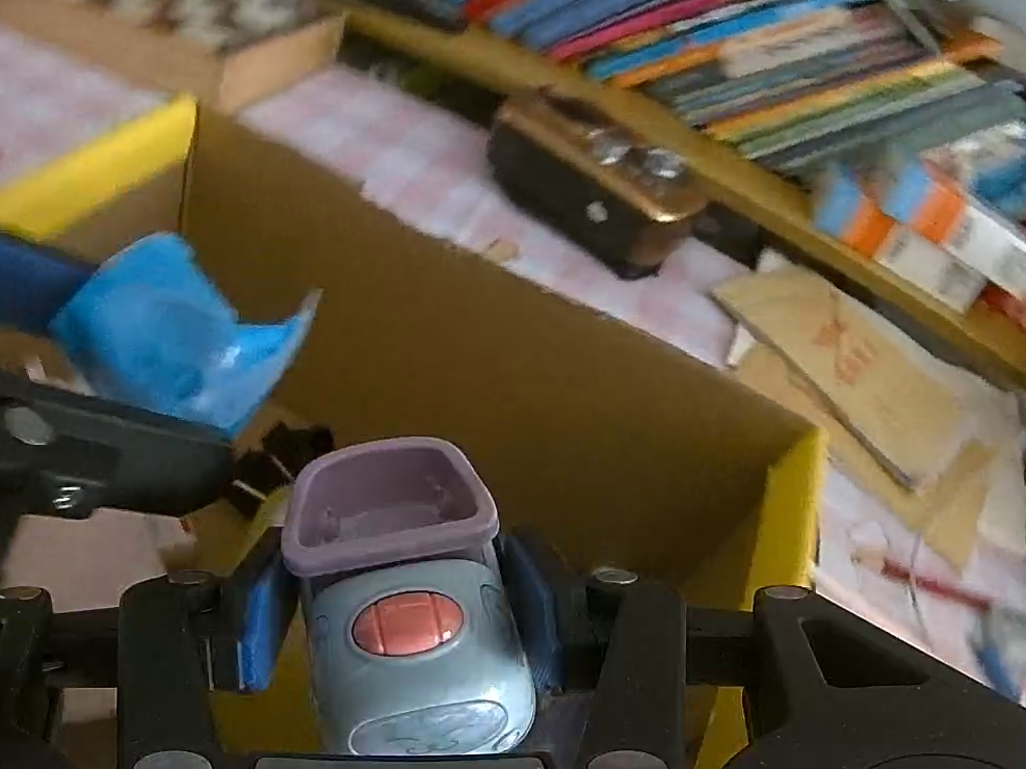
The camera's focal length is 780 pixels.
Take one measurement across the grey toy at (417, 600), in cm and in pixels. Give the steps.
Real span ≈ 3.0 cm
Edges: (308, 624), (502, 583)
Span in pixels = √((502 − 308)² + (624 − 583)²) = 198 px
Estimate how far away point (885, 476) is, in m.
0.377
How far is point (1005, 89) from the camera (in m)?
0.426
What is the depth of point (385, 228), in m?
0.241
